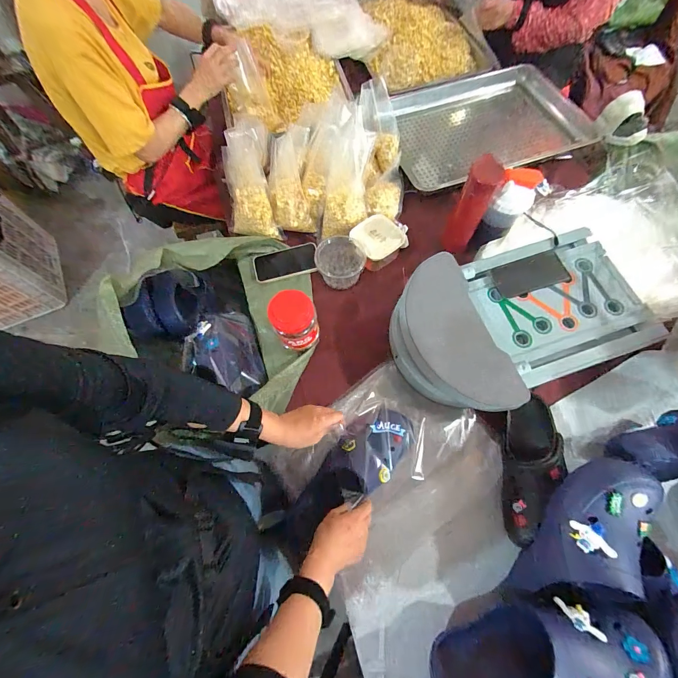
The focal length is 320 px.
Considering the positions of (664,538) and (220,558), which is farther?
(664,538)

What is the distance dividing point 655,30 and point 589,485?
6.403 feet

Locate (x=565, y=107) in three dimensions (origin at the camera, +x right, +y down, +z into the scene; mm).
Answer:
(705, -720, 1009)

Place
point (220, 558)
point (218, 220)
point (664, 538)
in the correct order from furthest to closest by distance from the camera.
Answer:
point (218, 220) > point (664, 538) > point (220, 558)

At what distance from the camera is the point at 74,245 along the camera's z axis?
4.967ft

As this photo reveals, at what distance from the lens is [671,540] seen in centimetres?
57.7

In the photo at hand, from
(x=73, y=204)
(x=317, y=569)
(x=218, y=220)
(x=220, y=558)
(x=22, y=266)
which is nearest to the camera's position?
(x=220, y=558)

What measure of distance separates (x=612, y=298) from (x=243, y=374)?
0.78 metres

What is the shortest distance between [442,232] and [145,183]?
0.78 meters

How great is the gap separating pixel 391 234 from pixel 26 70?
1602mm

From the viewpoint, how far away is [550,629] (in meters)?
0.44

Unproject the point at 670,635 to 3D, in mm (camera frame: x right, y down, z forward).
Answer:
(436, 391, 426)

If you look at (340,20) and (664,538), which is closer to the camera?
(664,538)

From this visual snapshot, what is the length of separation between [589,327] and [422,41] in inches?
39.74

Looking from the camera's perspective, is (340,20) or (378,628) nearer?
(378,628)

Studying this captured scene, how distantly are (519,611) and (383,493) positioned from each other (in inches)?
9.84

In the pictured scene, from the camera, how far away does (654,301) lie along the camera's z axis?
2.380ft

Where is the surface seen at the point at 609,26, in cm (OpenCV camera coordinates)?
(112.5, -129.8, 134.6)

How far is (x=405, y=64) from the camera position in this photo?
3.193 ft

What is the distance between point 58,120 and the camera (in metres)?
1.47

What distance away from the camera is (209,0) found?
3.725 ft

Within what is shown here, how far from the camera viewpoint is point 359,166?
74.2 cm

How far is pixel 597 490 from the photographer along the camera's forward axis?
0.47 metres
